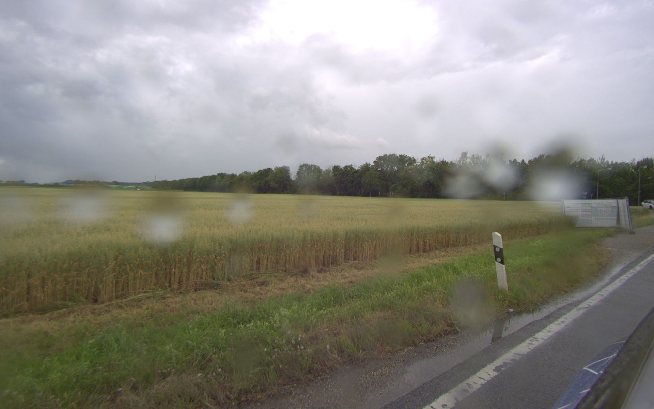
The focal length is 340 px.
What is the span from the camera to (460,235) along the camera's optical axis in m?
13.0

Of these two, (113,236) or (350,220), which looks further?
(350,220)

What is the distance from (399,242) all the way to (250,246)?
204 inches

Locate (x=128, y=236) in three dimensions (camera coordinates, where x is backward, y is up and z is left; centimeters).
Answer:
(-686, -70, 394)

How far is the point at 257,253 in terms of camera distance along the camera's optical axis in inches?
301

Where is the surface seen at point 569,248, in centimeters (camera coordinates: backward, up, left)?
(-969, -132, -707)

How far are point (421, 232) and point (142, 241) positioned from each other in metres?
8.41

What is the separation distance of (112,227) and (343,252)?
5.67 meters

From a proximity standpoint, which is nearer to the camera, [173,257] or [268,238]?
[173,257]

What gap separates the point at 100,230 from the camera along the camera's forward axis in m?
7.66

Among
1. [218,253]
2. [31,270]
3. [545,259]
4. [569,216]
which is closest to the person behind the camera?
[31,270]

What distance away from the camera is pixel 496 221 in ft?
48.1

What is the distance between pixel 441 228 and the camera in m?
12.5

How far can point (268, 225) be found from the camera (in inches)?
374

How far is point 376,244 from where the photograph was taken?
33.2ft

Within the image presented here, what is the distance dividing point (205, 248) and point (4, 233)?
3.94 m

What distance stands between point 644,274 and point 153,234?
10.2 m

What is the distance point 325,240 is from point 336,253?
541mm

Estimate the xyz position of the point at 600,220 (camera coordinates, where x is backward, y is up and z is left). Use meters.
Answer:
(-21.92, -1.23, -18.04)

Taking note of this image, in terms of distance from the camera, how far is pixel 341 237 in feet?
29.1

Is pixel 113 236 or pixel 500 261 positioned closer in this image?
pixel 113 236

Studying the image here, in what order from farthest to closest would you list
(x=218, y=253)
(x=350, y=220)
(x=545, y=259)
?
(x=350, y=220)
(x=545, y=259)
(x=218, y=253)

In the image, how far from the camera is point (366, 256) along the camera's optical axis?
9.70 m
